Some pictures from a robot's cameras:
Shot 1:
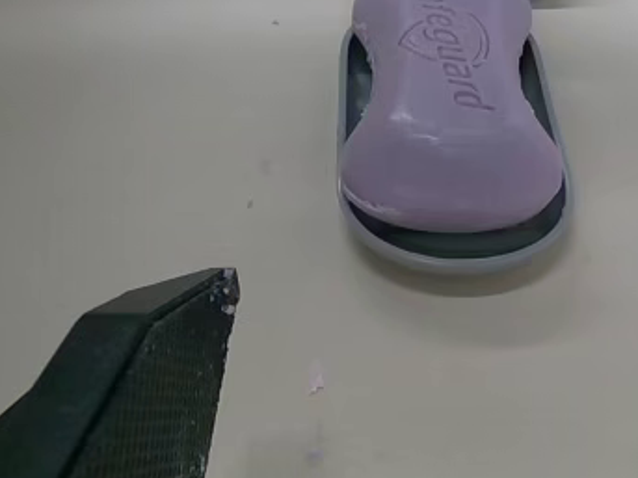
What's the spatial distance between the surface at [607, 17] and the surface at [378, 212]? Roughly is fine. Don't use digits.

Five inches

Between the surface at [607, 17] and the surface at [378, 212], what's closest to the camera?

The surface at [378, 212]

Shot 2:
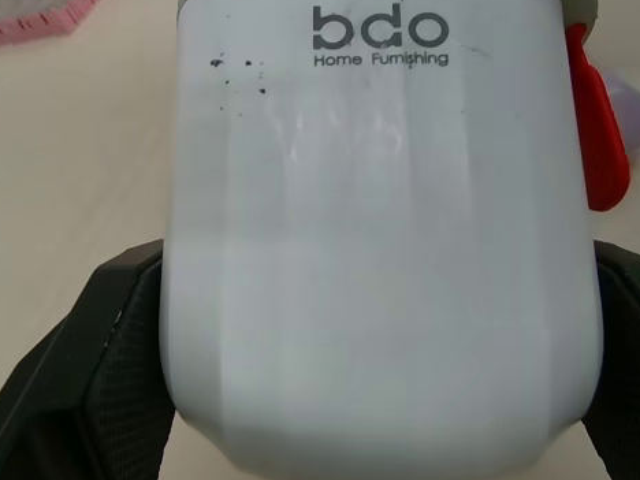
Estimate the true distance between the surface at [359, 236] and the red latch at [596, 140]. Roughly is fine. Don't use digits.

Two inches

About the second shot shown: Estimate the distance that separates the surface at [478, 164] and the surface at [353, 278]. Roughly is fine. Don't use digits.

One inch

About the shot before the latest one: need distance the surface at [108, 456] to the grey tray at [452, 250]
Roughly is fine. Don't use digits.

Four inches

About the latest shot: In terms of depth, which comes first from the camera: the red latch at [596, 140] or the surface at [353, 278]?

The surface at [353, 278]

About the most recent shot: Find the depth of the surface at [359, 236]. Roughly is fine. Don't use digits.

Three inches

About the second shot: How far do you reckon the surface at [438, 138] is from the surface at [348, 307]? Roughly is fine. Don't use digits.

One inch

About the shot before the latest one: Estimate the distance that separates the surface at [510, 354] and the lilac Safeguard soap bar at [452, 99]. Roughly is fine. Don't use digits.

Two inches

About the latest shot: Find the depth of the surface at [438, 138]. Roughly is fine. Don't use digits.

Three inches

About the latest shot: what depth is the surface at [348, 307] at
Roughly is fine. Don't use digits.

Three inches

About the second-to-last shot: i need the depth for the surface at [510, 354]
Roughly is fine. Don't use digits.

Six inches

